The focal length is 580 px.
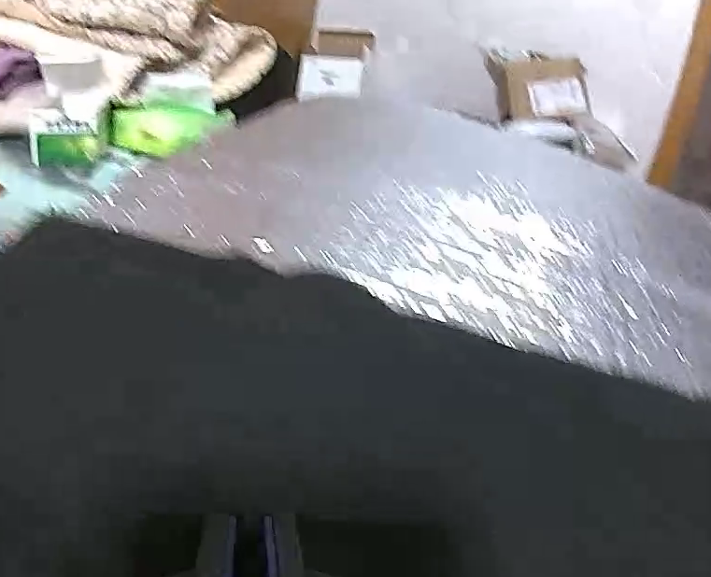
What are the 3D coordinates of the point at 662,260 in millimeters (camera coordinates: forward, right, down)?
(402, 240, -30)

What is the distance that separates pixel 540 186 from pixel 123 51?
0.554m

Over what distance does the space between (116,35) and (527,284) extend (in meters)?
0.657

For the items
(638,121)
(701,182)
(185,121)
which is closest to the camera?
(185,121)

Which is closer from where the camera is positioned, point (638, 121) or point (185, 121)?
point (185, 121)

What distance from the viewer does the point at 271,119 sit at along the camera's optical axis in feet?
1.610

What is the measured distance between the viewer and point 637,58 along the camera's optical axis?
125.0cm

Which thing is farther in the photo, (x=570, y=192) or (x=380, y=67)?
(x=380, y=67)

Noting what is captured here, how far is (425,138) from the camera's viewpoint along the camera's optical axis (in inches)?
20.16

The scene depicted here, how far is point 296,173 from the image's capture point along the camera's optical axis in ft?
1.242

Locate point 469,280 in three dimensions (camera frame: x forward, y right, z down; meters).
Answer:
(0.296, 0.059, -0.005)

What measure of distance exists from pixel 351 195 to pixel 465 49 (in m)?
1.204

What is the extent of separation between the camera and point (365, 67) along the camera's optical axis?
141.1cm

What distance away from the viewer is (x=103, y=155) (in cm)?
67.0

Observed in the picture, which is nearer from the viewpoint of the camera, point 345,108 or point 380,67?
point 345,108

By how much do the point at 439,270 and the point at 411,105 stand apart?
1.232ft

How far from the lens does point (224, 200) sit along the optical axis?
1.069 feet

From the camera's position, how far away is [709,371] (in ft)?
0.925

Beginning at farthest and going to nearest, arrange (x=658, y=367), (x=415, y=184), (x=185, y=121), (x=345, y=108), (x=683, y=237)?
(x=185, y=121)
(x=345, y=108)
(x=683, y=237)
(x=415, y=184)
(x=658, y=367)

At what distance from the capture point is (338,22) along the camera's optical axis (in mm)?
1437

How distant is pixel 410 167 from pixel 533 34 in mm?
1124

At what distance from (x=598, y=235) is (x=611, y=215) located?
0.071 meters

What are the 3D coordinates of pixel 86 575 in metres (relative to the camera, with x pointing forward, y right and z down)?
(0.097, -0.054, 0.058)
